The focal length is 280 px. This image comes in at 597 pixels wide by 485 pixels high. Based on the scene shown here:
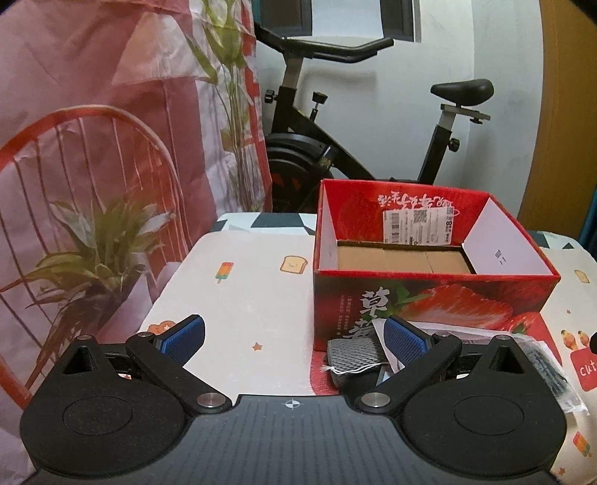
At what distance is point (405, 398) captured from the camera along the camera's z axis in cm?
6.1

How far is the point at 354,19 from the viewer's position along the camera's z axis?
0.94 m

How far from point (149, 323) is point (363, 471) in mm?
401

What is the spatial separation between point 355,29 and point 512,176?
933 mm

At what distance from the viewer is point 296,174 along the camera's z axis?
3.328 ft

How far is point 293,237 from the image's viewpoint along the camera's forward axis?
0.54 meters

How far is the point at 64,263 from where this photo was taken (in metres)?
0.22

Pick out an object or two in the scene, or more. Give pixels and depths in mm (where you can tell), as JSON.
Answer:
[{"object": "exercise bike", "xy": [333, 144], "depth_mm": 957}, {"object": "red wire chair", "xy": [75, 186]}, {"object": "table", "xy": [243, 299], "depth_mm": 406}, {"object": "red strawberry-print box", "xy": [433, 299], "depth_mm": 253}]

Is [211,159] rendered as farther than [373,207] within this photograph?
Yes

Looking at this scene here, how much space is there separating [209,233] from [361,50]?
603 millimetres

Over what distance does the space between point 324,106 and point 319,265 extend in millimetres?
1078

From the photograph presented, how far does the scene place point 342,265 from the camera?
0.45 metres

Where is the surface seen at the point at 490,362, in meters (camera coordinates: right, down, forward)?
(0.063, 0.035, 0.068)

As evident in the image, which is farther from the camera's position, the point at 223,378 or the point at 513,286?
the point at 223,378

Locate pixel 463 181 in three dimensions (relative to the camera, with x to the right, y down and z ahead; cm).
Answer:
(83.8, -34.8, 115.7)

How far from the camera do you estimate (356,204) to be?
0.44 meters

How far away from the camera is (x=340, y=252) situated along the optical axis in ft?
1.57

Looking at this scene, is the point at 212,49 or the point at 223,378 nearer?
the point at 223,378
